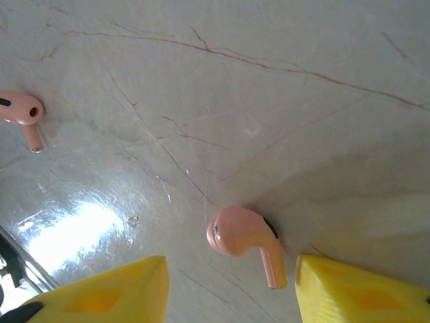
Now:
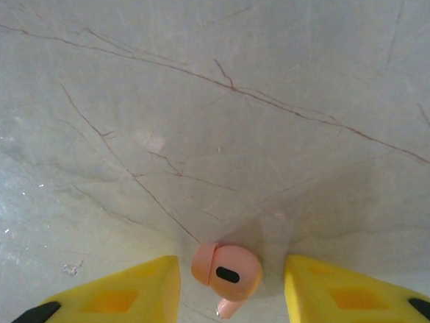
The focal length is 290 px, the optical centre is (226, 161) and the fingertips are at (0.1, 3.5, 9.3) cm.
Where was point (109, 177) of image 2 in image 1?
[143, 141]
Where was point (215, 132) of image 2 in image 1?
[202, 93]
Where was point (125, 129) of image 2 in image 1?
[145, 99]
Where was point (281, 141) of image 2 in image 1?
[255, 96]
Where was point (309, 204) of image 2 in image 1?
[294, 162]
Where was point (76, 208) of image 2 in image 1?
[128, 168]
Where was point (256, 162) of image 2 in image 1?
[239, 119]
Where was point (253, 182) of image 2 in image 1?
[241, 140]
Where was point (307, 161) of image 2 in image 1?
[282, 114]
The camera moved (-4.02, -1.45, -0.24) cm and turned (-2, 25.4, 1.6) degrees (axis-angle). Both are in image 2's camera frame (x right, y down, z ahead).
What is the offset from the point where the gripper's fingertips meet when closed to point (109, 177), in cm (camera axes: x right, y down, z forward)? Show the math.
In image 1: (143, 141)
Lens distortion: small
Corrected for the turn = (143, 141) rotated by (2, -25.4, -1.6) degrees = (-31, 129)
Parallax in x = -31 − 109 = -140 px
Pixels from centre = -31 − 226 = -257 px
Depth = (focal length × move right − pixels from centre × move ahead) / parallax = (290 × (-4.02) − (-257) × (-0.24)) / (-140) = (-1165.8 − 61.68) / (-140) = -1227.48 / (-140) = 8.8 cm
Right of the camera = (x − centre x) × depth / focal length = (109 − 226) × 8.8 / 290 = -3.6 cm
Down from the camera = (y − centre y) × depth / focal length = (177 − 161) × 8.8 / 290 = 0.5 cm
Offset = (right, down, depth) − fingertips = (-3.6, 0.5, 8.8) − (0.1, 3.5, 9.3) = (-3.7, -3.0, -0.5) cm
Would closing now pinch that exact spot? no
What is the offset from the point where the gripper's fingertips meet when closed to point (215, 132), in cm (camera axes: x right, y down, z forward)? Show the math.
In image 1: (202, 93)
Lens distortion: small
Corrected for the turn = (202, 93) rotated by (2, -25.4, -1.6) degrees = (54, 73)
Parallax in x = 54 − 215 = -161 px
Pixels from centre = 54 − 226 = -172 px
Depth = (focal length × move right − pixels from centre × move ahead) / parallax = (290 × (-4.02) − (-172) × (-0.24)) / (-161) = (-1165.8 − 41.28) / (-161) = -1207.08 / (-161) = 7.5 cm
Right of the camera = (x − centre x) × depth / focal length = (215 − 226) × 7.5 / 290 = -0.3 cm
Down from the camera = (y − centre y) × depth / focal length = (132 − 161) × 7.5 / 290 = -0.8 cm
Offset = (right, down, depth) − fingertips = (-0.3, -0.8, 7.5) − (0.1, 3.5, 9.3) = (-0.4, -4.3, -1.8) cm
Would closing now pinch that exact spot? no
